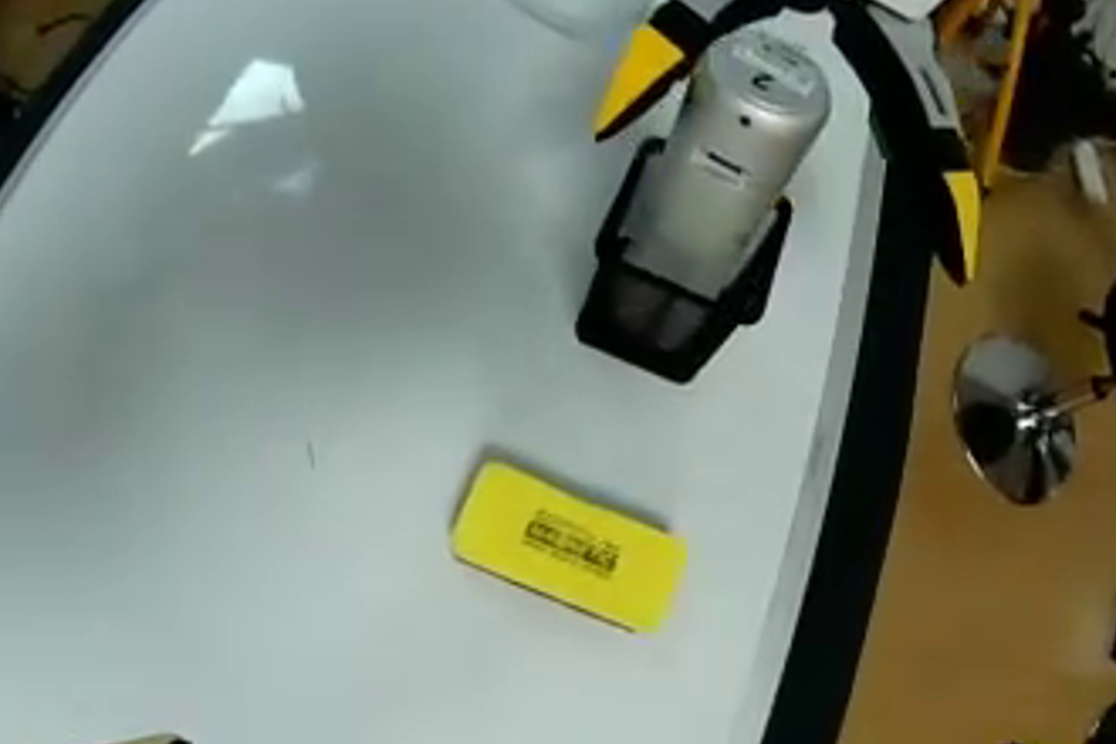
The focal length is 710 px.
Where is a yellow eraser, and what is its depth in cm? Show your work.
Position in the image: (529, 532)
Edge pixels: (463, 504), (675, 593)
Span in the image = sqrt((675 - 463)**2 + (593 - 504)**2) = 230 px
True span ~ 11.0 cm
Depth = focal length * true span / span in the image = 710 * 11.0 / 230 = 34.0 cm
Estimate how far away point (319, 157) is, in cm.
39.3
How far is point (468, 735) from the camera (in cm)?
33.1
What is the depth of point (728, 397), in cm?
39.9
